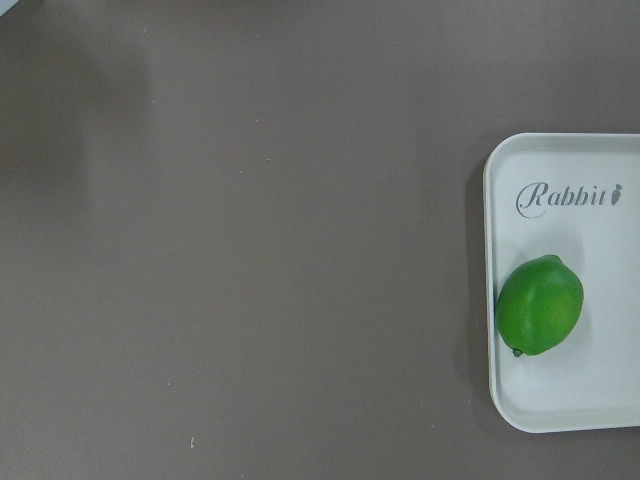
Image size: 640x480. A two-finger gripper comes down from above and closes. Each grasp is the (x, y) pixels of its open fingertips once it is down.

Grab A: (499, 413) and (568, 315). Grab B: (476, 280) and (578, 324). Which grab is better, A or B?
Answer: B

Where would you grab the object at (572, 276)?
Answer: [[476, 278], [577, 327]]

